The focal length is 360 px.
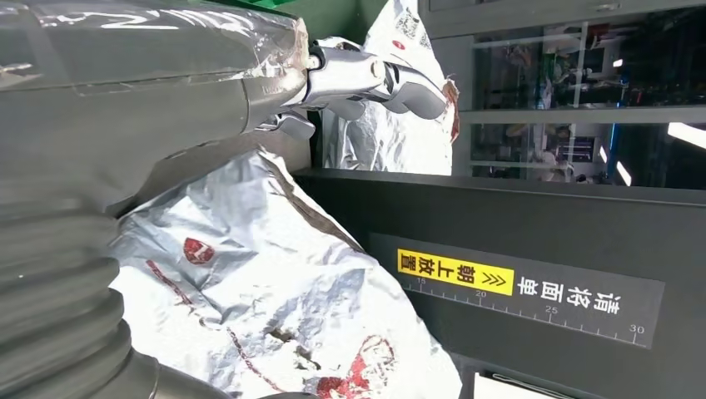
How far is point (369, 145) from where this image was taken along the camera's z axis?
0.381m
